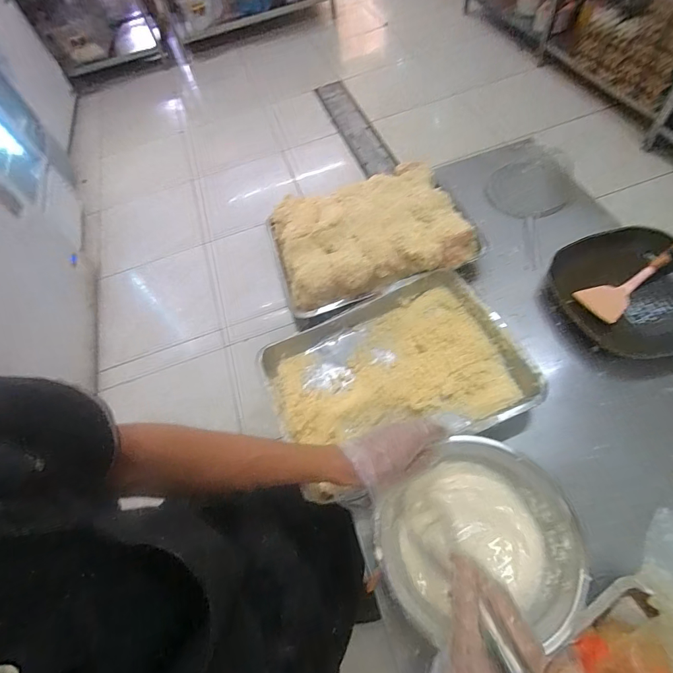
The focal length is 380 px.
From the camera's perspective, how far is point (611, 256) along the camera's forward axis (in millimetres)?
691

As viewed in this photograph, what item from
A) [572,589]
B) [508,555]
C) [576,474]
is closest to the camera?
[572,589]

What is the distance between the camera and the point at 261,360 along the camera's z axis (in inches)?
25.03

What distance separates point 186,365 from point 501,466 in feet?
5.355

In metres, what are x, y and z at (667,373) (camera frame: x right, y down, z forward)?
(0.511, 0.057, 0.592)

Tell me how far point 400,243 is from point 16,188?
226.7 centimetres

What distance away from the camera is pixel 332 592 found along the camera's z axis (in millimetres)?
539

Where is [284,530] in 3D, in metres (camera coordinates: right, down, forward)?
(-0.072, 0.268, 0.529)

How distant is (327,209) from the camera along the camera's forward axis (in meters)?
0.747

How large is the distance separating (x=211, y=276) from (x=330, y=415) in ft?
6.027

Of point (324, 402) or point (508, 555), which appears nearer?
point (508, 555)

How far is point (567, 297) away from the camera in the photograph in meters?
0.682

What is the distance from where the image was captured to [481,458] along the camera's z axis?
1.694 ft

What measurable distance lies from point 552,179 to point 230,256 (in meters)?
1.852

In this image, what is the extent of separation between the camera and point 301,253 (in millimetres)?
703

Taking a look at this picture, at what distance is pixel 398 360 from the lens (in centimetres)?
65.6

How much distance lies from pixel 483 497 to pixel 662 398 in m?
0.318

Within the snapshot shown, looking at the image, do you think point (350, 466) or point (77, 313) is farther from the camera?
point (77, 313)

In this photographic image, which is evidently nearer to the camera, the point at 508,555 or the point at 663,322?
the point at 508,555

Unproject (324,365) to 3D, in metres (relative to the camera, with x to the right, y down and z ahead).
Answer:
(-0.021, 0.051, 0.668)

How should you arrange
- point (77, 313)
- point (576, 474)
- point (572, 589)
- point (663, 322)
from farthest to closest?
point (77, 313) > point (663, 322) > point (576, 474) > point (572, 589)

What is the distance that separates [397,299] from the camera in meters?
0.685

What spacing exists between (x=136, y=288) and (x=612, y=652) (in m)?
2.423
